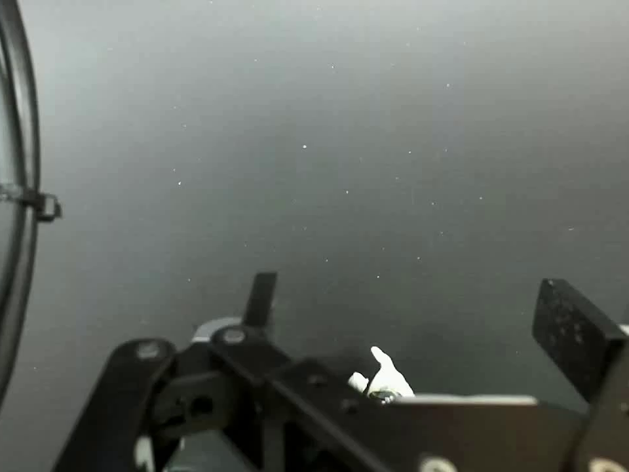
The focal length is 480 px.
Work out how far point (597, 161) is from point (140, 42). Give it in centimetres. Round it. Roughly 45 centimetres
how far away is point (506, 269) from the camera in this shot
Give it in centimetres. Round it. Roughly 51 centimetres
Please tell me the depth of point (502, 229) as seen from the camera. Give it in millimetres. Roughly 495 millimetres
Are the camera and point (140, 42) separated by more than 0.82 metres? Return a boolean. False
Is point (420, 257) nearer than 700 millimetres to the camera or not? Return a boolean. True
